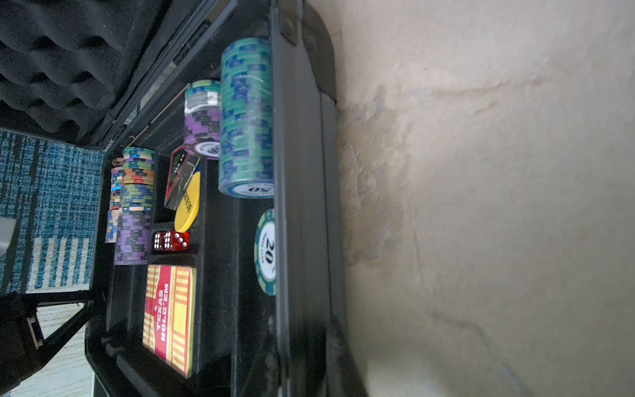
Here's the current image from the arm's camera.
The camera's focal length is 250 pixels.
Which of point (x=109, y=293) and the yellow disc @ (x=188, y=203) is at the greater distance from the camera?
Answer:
point (x=109, y=293)
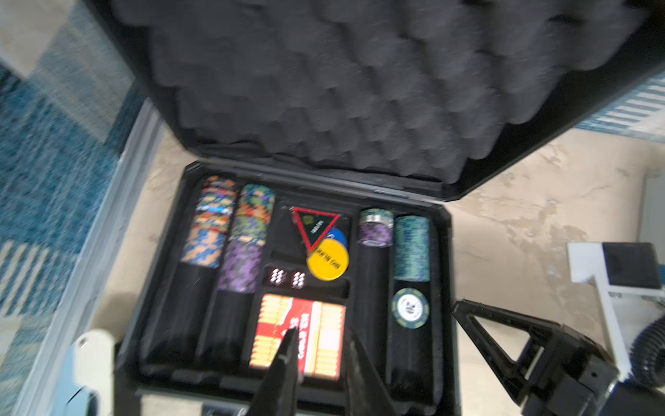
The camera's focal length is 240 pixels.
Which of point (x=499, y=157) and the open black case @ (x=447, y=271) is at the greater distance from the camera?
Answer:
open black case @ (x=447, y=271)
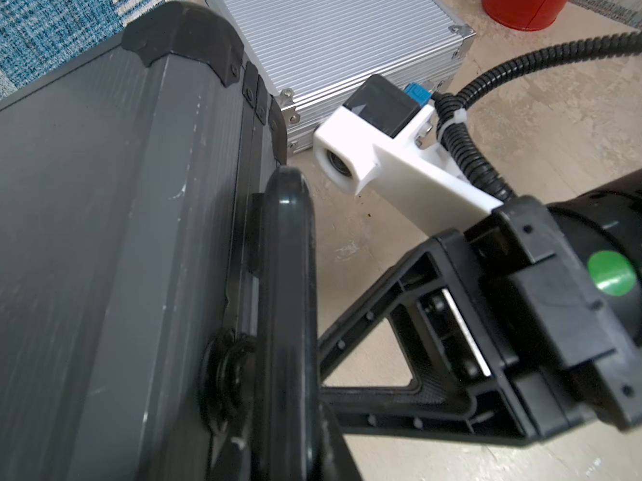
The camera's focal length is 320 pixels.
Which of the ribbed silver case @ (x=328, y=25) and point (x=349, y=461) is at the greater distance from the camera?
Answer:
ribbed silver case @ (x=328, y=25)
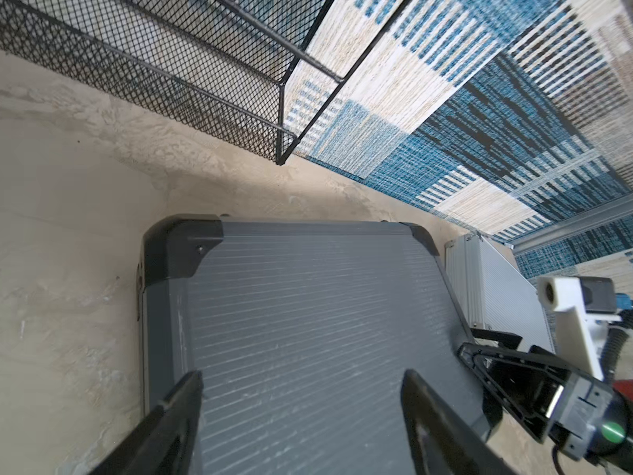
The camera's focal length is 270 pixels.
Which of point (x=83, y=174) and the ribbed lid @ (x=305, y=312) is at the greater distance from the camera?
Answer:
point (x=83, y=174)
